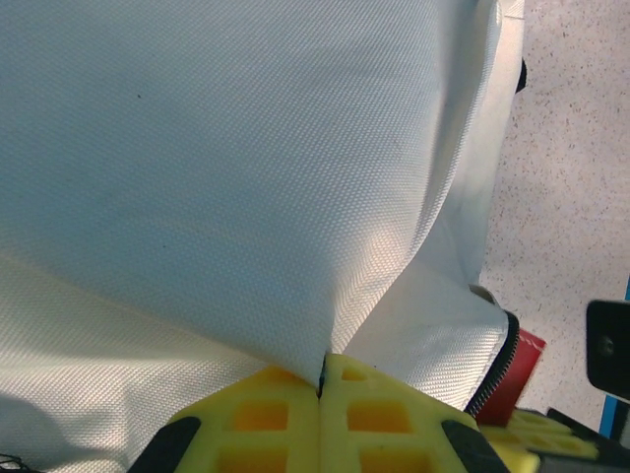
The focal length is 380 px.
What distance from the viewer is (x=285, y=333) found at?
8.0 cm

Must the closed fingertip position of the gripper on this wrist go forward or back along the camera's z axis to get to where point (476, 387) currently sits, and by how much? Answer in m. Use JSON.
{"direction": "forward", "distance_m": 0.034}

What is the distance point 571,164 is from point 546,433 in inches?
13.37

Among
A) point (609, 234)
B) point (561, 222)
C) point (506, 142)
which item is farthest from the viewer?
point (609, 234)

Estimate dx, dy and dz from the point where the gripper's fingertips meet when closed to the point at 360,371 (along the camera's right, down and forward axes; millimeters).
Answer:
(8, -6, -13)

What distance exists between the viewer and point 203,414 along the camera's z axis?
6.4 cm

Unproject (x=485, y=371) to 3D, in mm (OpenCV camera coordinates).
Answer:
(58, 46, 129)

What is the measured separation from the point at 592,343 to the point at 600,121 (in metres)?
0.344

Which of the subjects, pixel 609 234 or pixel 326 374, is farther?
pixel 609 234

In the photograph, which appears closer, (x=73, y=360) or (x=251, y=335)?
(x=251, y=335)

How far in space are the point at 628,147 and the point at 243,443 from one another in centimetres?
57.0

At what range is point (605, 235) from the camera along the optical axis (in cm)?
45.5

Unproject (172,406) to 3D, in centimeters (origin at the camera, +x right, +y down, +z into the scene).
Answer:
(-4.7, 5.6, 12.5)

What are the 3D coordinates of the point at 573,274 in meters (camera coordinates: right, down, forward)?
(0.293, 0.044, 0.430)

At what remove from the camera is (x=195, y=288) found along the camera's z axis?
8.1 centimetres

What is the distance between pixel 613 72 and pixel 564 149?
117 millimetres

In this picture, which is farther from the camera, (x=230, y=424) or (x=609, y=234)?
(x=609, y=234)

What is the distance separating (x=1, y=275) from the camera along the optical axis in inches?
3.94

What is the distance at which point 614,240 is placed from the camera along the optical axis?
469mm

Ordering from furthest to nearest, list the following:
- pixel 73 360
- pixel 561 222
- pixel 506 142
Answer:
pixel 561 222 → pixel 506 142 → pixel 73 360

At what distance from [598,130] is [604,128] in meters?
0.014

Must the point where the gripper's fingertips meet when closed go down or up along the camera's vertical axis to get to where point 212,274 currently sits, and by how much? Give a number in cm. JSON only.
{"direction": "up", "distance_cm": 2.6}

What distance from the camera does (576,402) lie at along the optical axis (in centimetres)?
47.8

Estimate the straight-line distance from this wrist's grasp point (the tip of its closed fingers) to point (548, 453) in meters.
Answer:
0.094

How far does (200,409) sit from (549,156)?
413 millimetres

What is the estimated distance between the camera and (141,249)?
3.27 inches

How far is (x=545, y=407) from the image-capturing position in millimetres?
441
